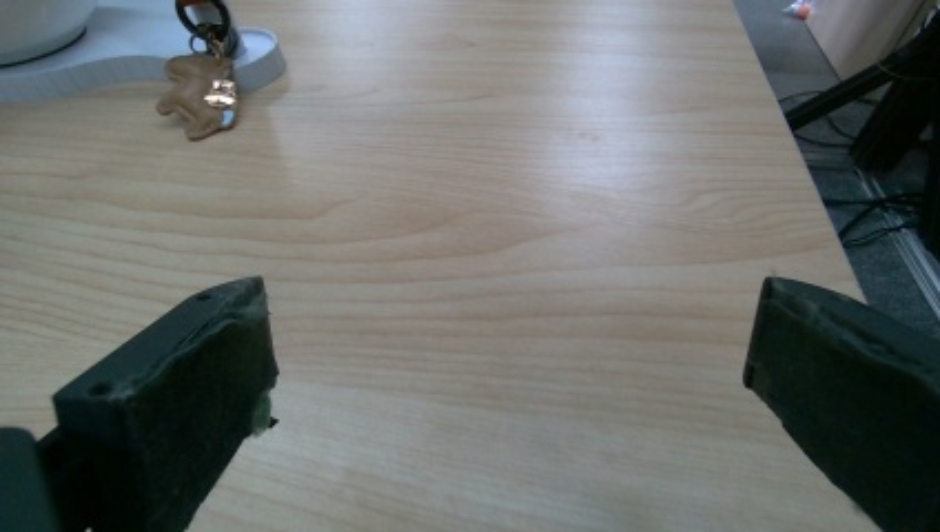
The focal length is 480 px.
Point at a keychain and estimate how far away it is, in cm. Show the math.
Location: (200, 98)
Edges: (167, 69), (231, 69)
Apparent size = 231 - 167 = 64 px
Actual size ~ 3.4 cm
Depth = focal length * actual size / apparent size = 480 * 3.4 / 64 = 25.5 cm
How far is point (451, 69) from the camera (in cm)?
28.8
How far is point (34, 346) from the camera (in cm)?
16.7
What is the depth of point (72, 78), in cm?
28.7
